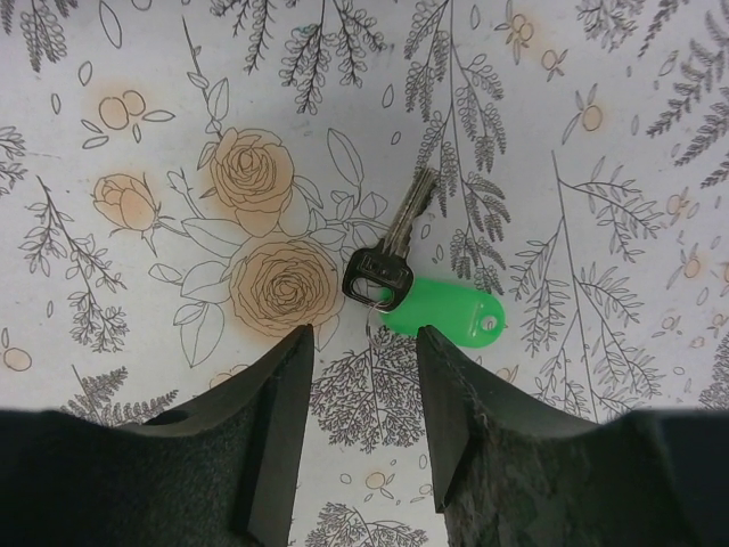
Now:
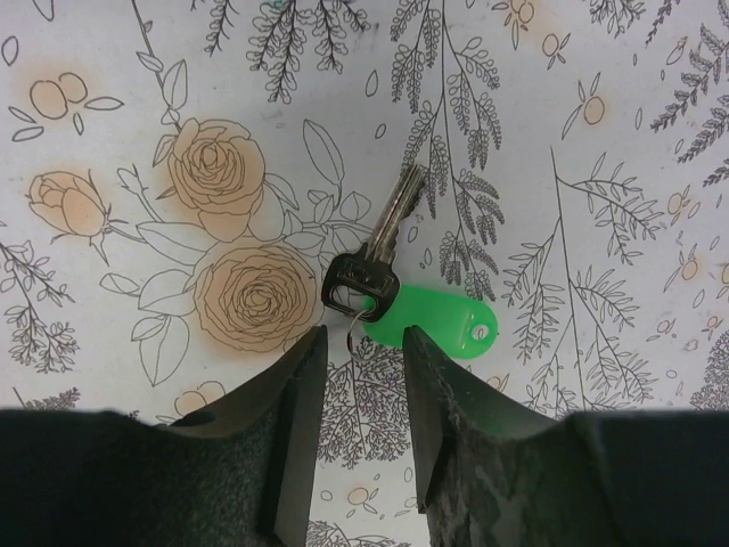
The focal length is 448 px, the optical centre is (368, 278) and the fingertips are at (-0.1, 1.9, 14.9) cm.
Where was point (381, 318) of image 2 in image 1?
[397, 308]
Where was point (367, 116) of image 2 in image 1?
[383, 125]
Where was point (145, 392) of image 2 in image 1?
[184, 373]
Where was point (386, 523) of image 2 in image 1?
[402, 509]
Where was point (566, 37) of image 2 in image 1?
[564, 52]
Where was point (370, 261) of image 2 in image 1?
[387, 255]
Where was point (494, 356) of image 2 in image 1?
[503, 347]
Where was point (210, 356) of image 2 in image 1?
[242, 341]
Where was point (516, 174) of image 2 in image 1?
[520, 177]
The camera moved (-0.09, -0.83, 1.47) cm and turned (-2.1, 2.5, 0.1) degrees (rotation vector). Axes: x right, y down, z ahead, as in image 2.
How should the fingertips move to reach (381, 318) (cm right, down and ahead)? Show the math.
In image 1: (397, 308)
Lens distortion: small
Corrected for the turn = (397, 308) rotated by (2.1, -2.5, -0.1) degrees = (377, 291)
Disparity in y = 291 − 318 = -27 px
Pixels from centre = 291 − 278 = 13 px
Depth = (focal length × move down − pixels from centre × move ahead) / disparity = (448 × (-0.83) − 13 × 1.47) / (-27) = (-371.84 − 19.11) / (-27) = -390.95 / (-27) = 14.5 cm
Right of the camera = (x − centre x) × depth / focal length = (381 − 368) × 14.5 / 448 = 0.4 cm
Down from the camera = (y − centre y) × depth / focal length = (318 − 278) × 14.5 / 448 = 1.3 cm
From the fingertips = (right, down, depth) − fingertips = (0.4, 1.3, 14.5) − (-0.1, 1.9, 14.9) = (0.5, -0.6, -0.4) cm
If I closed now, would that point be between the fingertips? yes
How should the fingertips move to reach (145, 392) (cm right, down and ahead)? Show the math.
In image 1: (184, 373)
Lens distortion: small
Corrected for the turn = (184, 373) rotated by (2.1, -2.5, -0.1) degrees = (162, 358)
Disparity in y = 358 − 392 = -34 px
Pixels from centre = 358 − 278 = 80 px
Depth = (focal length × move down − pixels from centre × move ahead) / disparity = (448 × (-0.83) − 80 × 1.47) / (-34) = (-371.84 − 117.6) / (-34) = -489.44 / (-34) = 14.4 cm
Right of the camera = (x − centre x) × depth / focal length = (145 − 368) × 14.4 / 448 = -7.2 cm
Down from the camera = (y − centre y) × depth / focal length = (392 − 278) × 14.4 / 448 = 3.7 cm
From the fingertips = (right, down, depth) − fingertips = (-7.2, 3.7, 14.4) − (-0.1, 1.9, 14.9) = (-7.1, 1.8, -0.5) cm
If I closed now, would that point be between the fingertips? no
